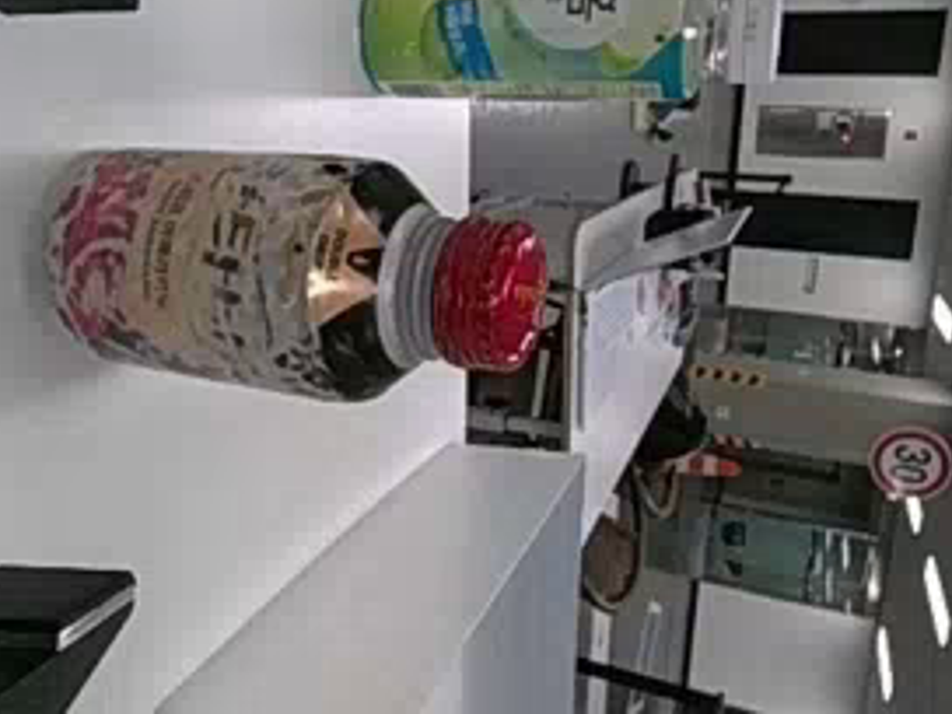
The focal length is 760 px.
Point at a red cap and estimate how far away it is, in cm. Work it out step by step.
Location: (491, 281)
Opposite edges: (491, 222), (491, 369)
Apparent span = 369 - 222 = 147 px
Physical span ≈ 3.5 cm
Distance = focal length * physical span / apparent span = 760 * 3.5 / 147 = 18.1 cm
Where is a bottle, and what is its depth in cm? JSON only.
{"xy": [271, 271], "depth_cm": 17.2}
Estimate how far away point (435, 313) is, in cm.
17.4
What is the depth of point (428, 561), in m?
0.349
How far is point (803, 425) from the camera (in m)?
8.198
